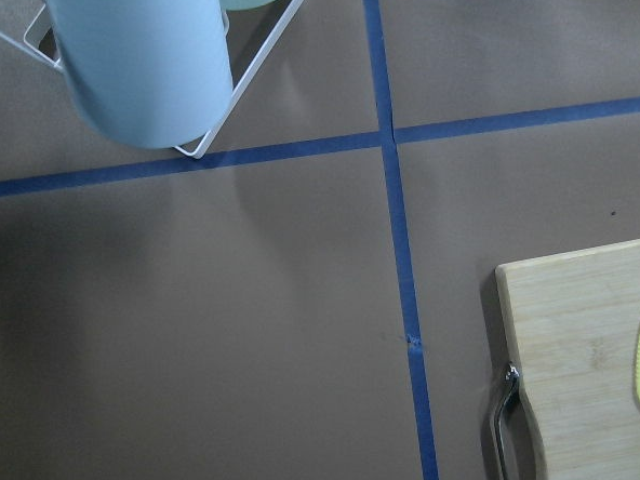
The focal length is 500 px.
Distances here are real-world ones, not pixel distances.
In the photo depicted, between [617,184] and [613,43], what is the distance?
0.291 feet

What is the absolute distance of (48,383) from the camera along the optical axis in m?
0.32

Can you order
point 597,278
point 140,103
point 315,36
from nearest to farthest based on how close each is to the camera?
point 140,103 < point 597,278 < point 315,36

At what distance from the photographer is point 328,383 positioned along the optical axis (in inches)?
12.53

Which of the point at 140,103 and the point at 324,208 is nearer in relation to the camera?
the point at 140,103

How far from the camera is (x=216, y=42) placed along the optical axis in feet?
0.69

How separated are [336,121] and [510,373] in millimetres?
190

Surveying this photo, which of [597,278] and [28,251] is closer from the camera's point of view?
[597,278]

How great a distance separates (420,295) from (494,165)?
94 mm

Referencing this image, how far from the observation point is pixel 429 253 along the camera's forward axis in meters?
0.32

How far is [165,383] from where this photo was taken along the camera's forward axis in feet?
1.05

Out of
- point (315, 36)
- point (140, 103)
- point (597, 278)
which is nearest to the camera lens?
point (140, 103)

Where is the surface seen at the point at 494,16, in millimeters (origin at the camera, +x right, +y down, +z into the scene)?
(110, -141, 318)

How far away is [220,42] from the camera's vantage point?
0.21 m

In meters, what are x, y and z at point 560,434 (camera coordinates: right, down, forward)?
(0.146, 0.118, 0.300)

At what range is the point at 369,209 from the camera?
319 millimetres

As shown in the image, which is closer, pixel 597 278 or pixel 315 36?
pixel 597 278

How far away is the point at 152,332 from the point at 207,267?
54 mm

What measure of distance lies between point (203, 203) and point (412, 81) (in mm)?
153

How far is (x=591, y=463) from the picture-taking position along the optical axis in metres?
0.30

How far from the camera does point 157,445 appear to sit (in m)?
0.32

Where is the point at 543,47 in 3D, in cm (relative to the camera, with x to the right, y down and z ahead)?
(14.1, -12.2, 31.7)

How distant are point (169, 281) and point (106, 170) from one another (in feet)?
0.27
